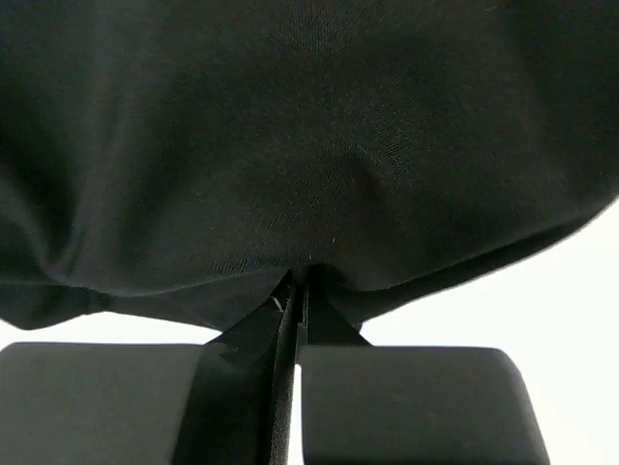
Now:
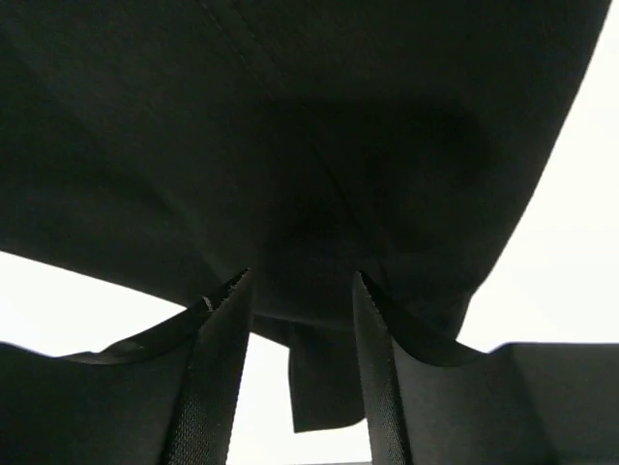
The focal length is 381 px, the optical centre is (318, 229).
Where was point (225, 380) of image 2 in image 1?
on the gripper
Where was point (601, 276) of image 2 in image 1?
out of view
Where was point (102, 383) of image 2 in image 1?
on the gripper
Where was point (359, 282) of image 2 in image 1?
on the gripper
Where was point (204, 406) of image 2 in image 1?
on the gripper
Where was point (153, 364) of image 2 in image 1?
on the gripper
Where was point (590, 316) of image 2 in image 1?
out of view
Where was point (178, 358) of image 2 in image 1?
on the gripper
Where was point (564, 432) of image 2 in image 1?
on the gripper
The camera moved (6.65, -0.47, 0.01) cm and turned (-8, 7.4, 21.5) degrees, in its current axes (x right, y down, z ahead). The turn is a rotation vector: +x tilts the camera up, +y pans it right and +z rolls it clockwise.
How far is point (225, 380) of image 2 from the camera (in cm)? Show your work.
In image 1: it moves with the camera, so can't triangulate
Depth ≈ 10.2 cm
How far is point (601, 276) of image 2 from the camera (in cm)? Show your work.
In image 1: out of view, so can't triangulate
Depth ≈ 20.5 cm
